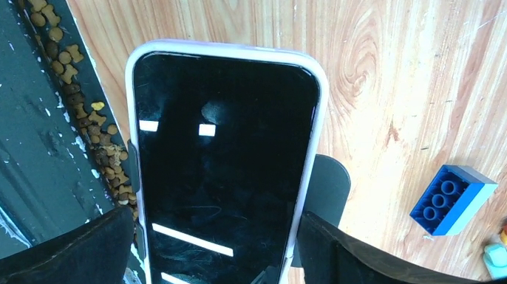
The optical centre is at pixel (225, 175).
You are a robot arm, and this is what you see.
Using camera axes x right, y down, z forward, what displacement in centimeters would take the gripper's fingertips to the phone?
Answer:
(0.7, -4.4, -3.8)
